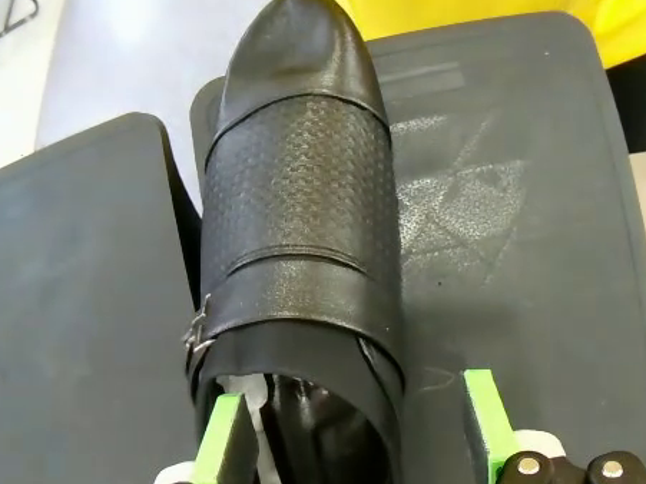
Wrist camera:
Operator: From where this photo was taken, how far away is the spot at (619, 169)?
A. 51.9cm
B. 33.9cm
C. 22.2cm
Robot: C
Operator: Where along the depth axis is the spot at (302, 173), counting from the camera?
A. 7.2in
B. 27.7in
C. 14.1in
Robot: A
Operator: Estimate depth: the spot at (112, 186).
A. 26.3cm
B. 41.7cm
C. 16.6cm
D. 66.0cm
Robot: A
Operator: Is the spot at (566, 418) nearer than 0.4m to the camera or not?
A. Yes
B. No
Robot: A
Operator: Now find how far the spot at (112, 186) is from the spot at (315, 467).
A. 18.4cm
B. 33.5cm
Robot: A
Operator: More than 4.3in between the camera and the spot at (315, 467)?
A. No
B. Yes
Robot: B
